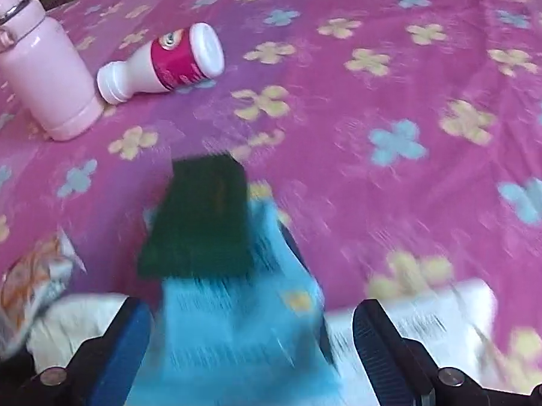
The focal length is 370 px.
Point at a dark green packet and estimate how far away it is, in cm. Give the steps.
Pixel: (203, 218)
Opposite edges: (152, 219), (249, 215)
Span in the image = √((249 - 152)² + (219 - 215)²) = 97 px
Physical span ≈ 4.7 cm
Depth = focal length · physical span / span in the image = 370 · 4.7 / 97 = 17.9 cm
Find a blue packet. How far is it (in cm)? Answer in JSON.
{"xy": [242, 321], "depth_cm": 13.5}
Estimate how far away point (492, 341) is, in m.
0.137
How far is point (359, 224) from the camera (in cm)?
19.2
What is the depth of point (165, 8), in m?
0.450
